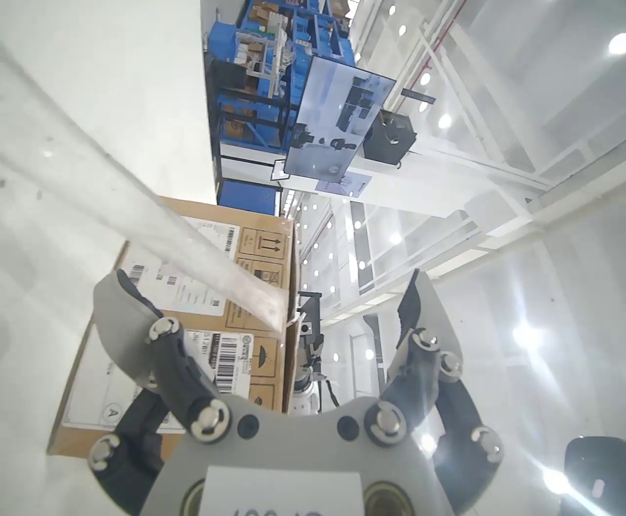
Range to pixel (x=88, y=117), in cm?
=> 14.8
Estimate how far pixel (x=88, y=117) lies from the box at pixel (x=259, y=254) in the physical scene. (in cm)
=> 16.9
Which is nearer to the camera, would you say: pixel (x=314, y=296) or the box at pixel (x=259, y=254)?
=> box at pixel (x=259, y=254)
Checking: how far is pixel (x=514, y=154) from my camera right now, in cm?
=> 423.5
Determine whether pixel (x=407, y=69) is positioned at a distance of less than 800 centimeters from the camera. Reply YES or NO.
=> YES.
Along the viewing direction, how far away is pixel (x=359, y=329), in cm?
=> 648.4
